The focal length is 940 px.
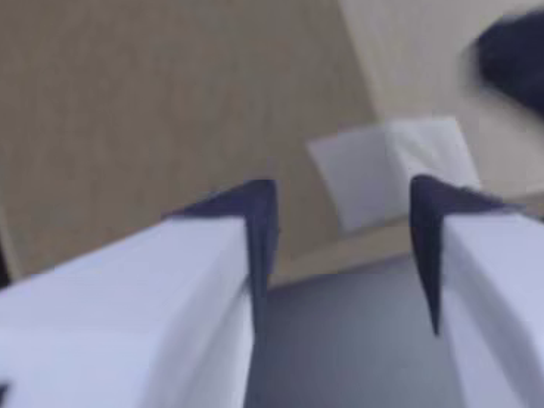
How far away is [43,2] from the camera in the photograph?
0.249 meters

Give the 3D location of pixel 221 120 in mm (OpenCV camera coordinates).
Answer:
(-11, -19, 216)

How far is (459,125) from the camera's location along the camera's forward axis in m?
0.219

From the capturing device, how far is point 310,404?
0.333 m

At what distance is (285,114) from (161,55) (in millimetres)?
39

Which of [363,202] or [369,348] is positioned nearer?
[363,202]

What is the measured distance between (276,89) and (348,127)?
20mm

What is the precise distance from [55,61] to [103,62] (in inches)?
0.68

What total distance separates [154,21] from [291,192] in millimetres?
56

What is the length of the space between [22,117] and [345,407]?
6.39 inches

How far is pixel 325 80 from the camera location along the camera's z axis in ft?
0.656

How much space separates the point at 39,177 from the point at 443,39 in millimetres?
111

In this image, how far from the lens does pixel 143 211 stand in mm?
232

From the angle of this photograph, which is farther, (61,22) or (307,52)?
(61,22)

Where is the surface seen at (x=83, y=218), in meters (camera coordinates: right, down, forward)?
(-0.048, 0.004, 0.245)

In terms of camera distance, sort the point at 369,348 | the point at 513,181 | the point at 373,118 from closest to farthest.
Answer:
the point at 373,118, the point at 513,181, the point at 369,348

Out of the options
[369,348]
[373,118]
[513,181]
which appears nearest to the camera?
[373,118]

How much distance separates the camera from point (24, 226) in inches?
10.14

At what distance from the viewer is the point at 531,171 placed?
0.242 meters

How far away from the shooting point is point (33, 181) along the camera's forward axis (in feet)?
0.835

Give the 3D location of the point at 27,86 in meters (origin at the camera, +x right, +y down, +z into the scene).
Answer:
(-0.064, -0.031, 0.254)

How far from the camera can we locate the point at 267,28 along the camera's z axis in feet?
0.681
